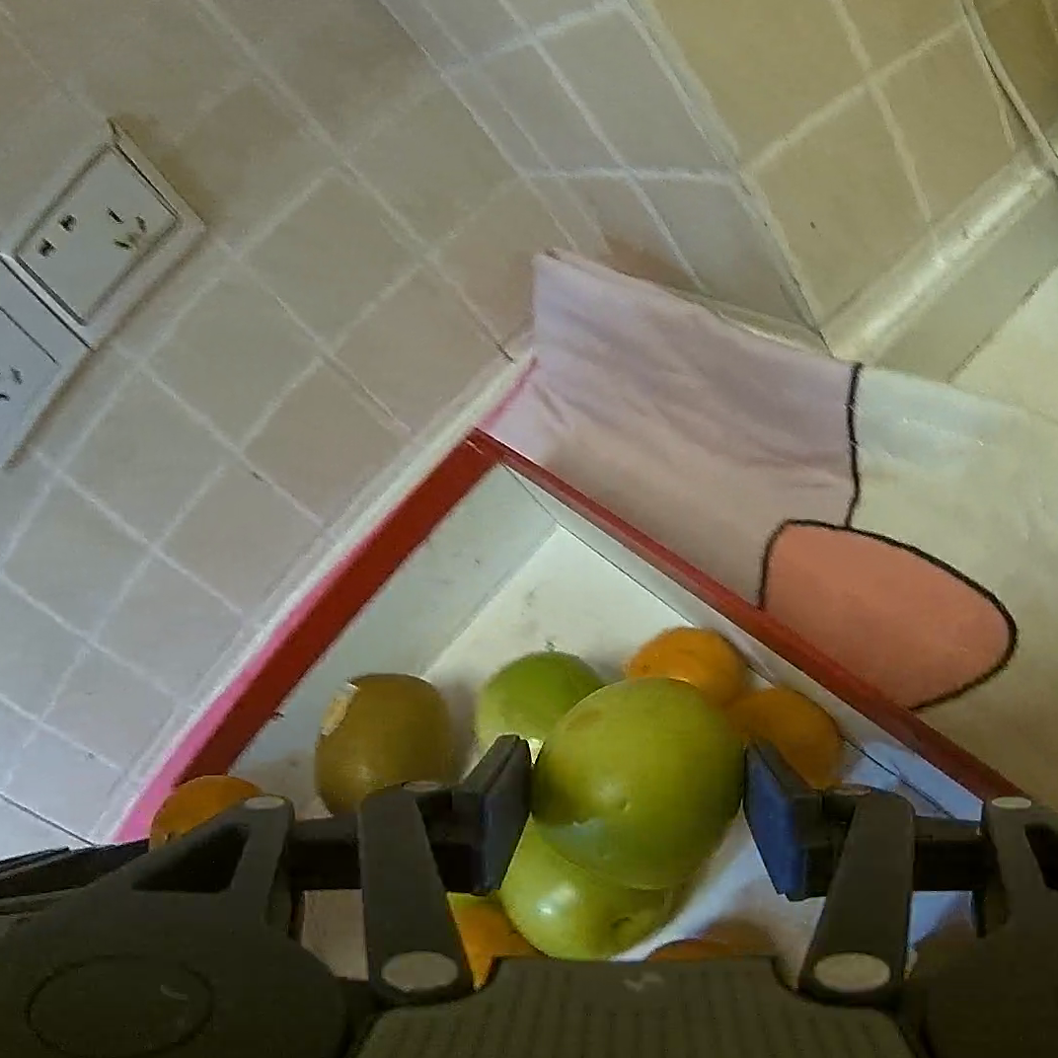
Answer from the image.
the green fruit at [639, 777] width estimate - 36 mm.
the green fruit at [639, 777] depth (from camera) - 125 mm.
